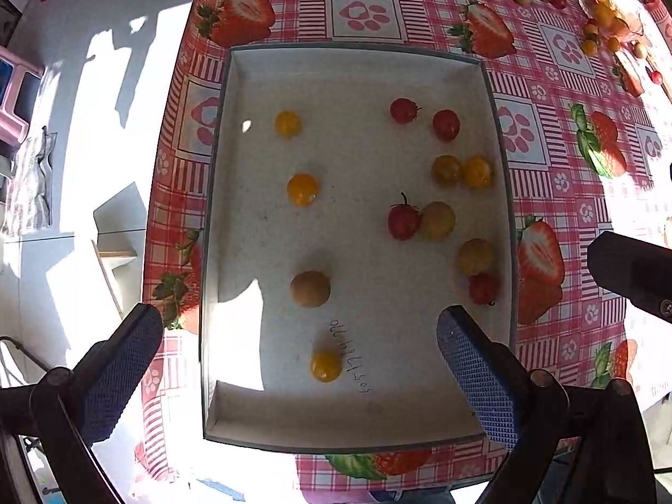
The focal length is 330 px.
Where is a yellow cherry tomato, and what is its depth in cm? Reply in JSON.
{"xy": [301, 189], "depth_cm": 22.3}
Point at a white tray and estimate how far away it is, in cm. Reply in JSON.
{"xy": [391, 289], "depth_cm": 22.0}
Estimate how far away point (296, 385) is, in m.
0.210
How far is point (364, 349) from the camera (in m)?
0.212
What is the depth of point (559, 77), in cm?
25.1
